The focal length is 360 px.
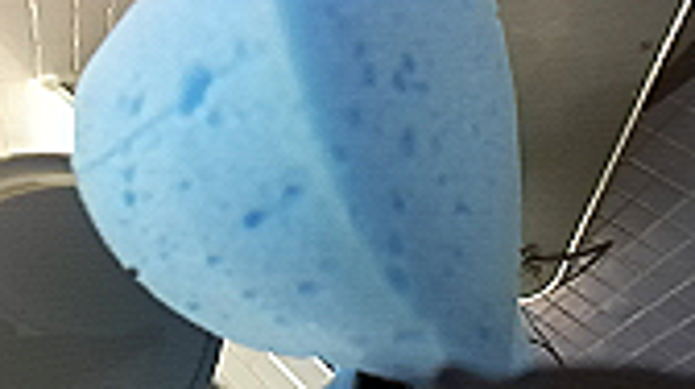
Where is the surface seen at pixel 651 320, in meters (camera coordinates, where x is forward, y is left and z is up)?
(0.699, -0.613, -0.240)

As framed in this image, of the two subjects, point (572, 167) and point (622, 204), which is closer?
point (572, 167)

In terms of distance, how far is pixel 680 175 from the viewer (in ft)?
1.98

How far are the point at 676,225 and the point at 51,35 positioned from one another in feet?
4.16

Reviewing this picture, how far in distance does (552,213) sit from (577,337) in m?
0.56

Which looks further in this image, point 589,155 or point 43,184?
point 589,155

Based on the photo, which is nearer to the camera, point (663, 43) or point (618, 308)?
point (663, 43)

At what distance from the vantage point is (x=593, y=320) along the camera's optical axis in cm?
75.6

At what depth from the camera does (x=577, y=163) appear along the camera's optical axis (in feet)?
1.25

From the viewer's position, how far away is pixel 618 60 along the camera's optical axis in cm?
33.8

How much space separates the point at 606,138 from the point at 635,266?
47.8 centimetres

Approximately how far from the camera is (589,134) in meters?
0.37

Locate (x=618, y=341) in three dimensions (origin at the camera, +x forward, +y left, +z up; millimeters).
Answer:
(744, -583, -298)

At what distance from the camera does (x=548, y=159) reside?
391mm

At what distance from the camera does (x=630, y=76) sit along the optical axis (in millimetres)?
337

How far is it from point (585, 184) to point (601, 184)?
0.048 feet

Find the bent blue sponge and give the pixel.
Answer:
(299, 175)

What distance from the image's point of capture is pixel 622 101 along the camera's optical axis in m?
0.34
